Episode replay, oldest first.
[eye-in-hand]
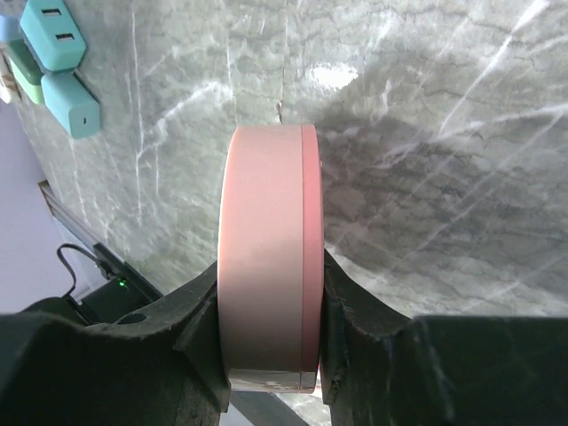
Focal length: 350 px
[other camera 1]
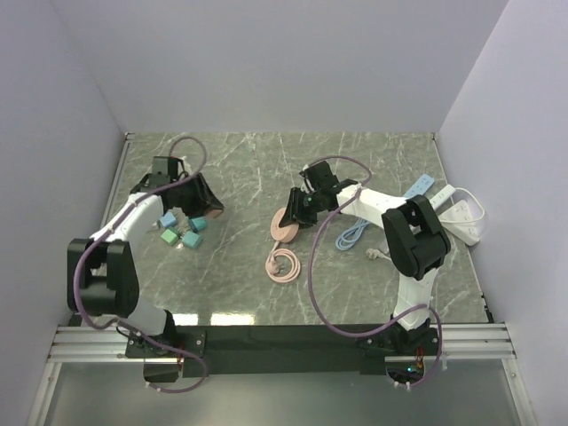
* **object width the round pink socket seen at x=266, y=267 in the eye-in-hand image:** 2.8 centimetres
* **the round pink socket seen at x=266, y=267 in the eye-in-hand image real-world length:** 8.5 centimetres
